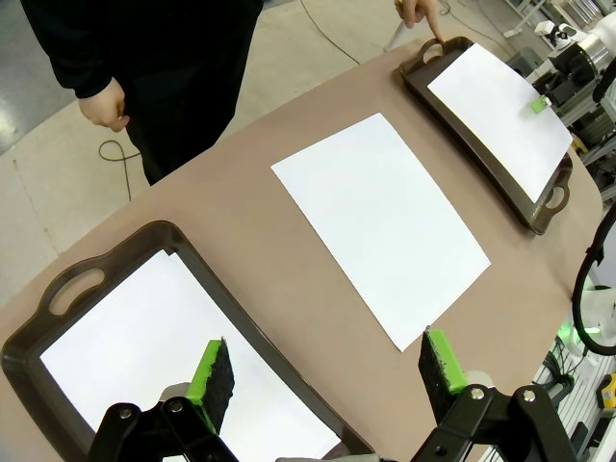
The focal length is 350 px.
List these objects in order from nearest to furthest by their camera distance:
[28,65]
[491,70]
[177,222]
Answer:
[177,222], [491,70], [28,65]

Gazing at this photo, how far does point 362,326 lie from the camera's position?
418 millimetres

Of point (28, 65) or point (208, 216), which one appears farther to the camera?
point (28, 65)

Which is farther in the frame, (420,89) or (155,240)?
(420,89)

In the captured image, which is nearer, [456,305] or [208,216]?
[208,216]

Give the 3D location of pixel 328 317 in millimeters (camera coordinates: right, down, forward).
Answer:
(26, 100, 412)

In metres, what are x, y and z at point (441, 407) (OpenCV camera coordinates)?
(0.045, 0.059, 0.102)

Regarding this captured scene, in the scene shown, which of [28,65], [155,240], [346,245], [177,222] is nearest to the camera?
[155,240]

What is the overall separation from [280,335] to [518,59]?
2.206 m

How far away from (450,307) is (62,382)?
512 mm

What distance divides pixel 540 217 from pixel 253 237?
1.693ft

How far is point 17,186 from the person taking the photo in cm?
113.8

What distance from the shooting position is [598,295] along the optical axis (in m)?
0.638

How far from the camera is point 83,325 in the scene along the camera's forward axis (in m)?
0.330

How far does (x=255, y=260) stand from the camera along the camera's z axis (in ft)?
1.346

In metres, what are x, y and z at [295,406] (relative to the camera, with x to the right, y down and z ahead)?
(-0.013, 0.197, 0.365)

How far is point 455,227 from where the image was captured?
0.497m

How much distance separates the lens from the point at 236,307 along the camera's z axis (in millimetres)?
363

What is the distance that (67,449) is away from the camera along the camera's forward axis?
271 mm

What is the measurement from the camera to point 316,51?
1.723 meters

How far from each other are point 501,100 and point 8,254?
1704mm

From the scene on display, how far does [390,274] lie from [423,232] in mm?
86

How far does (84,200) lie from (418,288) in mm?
1314
